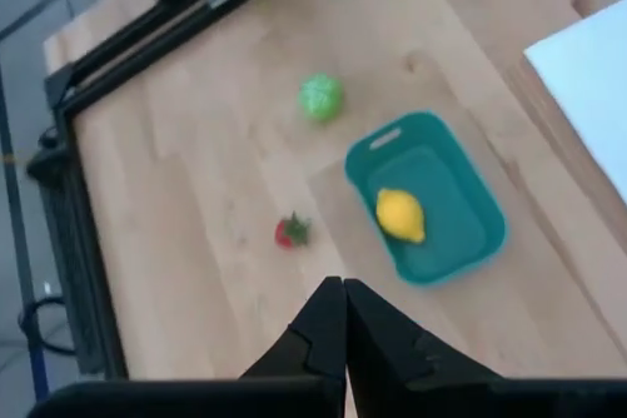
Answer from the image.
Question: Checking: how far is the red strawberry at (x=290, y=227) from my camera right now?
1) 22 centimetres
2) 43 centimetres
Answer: 2)

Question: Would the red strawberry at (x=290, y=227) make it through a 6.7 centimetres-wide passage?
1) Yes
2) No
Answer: 1)

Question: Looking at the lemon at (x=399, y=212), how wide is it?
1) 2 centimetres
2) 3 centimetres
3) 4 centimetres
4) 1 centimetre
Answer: 3)

